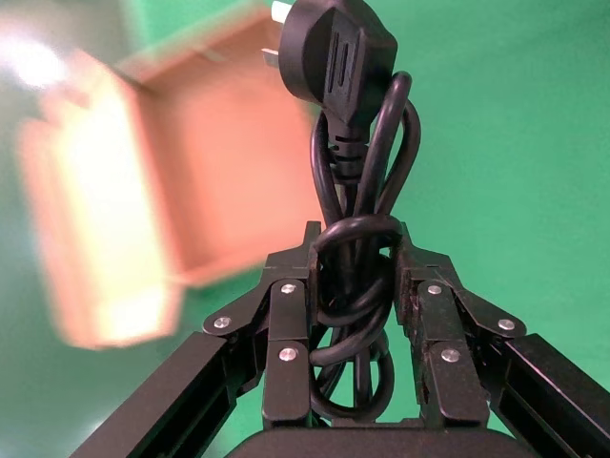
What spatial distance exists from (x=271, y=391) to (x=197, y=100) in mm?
453

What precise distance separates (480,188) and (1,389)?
67.7cm

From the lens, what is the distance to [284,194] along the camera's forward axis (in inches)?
17.70

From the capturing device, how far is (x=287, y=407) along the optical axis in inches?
3.25

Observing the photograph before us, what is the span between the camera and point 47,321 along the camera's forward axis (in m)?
0.569

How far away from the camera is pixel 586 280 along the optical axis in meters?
0.348

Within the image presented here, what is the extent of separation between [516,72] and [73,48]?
0.537 meters

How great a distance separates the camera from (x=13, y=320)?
0.590 m

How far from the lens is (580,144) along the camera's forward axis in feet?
1.162

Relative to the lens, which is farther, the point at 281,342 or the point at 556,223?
the point at 556,223

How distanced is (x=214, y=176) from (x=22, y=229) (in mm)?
309

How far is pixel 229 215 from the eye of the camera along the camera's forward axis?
0.471 m

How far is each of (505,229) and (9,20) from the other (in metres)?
0.695

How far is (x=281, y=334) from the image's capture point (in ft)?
0.335

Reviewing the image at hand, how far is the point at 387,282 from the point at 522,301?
0.918 feet

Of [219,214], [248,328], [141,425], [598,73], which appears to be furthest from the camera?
[219,214]

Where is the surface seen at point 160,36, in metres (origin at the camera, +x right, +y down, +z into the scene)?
(-0.173, -0.231, 0.512)

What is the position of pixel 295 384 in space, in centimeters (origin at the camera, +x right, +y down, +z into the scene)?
(-0.2, 3.3, 8.8)

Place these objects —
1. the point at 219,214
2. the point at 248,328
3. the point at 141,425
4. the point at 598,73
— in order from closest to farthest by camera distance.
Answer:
the point at 141,425
the point at 248,328
the point at 598,73
the point at 219,214

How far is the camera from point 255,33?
1.385 feet

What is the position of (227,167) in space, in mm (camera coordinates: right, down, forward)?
(-86, -69, 472)

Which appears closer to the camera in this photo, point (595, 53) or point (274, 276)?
point (274, 276)
